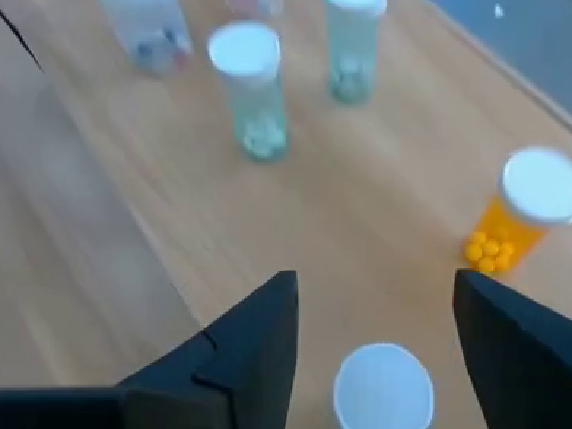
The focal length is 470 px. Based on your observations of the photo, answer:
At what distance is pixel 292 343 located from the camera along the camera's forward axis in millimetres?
94

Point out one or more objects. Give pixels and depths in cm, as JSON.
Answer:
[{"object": "orange bottle", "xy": [521, 215], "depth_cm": 14.1}, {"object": "white-capped bottle", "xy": [384, 393], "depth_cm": 12.0}]

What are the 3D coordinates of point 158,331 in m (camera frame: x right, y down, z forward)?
(-0.063, 0.058, 0.244)

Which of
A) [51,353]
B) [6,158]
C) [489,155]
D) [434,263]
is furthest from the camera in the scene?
[6,158]

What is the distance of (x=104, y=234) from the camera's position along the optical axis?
0.271m

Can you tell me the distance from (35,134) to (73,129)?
2.2cm

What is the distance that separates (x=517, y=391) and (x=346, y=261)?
5.13 inches

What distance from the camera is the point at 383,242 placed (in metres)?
0.206

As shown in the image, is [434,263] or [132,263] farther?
[132,263]

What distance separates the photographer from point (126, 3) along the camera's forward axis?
0.219 metres

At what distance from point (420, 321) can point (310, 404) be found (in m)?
0.055

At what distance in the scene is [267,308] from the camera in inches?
3.29

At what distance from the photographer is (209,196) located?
0.730ft

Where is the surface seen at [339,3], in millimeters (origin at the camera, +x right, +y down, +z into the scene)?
(22, -85, 187)

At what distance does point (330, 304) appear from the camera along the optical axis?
19.5cm

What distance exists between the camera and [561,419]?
2.41 inches

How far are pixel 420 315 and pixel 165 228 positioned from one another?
0.385ft
